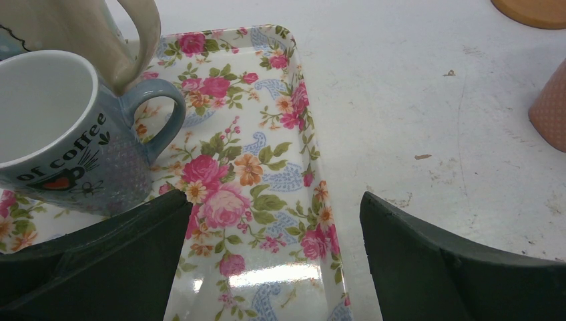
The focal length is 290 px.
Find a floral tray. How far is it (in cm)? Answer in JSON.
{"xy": [260, 267], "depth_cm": 17.8}
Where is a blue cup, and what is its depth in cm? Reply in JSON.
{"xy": [77, 160], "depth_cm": 12.9}
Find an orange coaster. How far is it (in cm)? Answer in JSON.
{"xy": [531, 17], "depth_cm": 27.2}
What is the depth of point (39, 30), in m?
0.143
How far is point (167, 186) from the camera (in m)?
0.205
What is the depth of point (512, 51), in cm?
26.1
